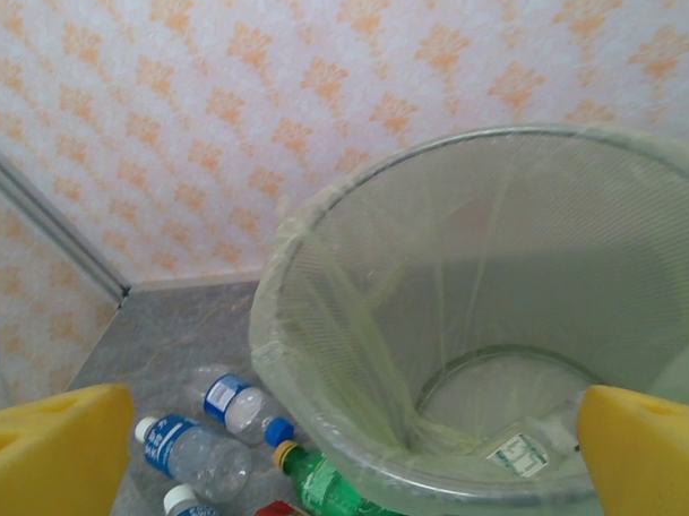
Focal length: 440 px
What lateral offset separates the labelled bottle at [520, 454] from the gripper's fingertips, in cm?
14.1 centimetres right
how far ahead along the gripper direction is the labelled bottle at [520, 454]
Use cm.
about 18.9 centimetres
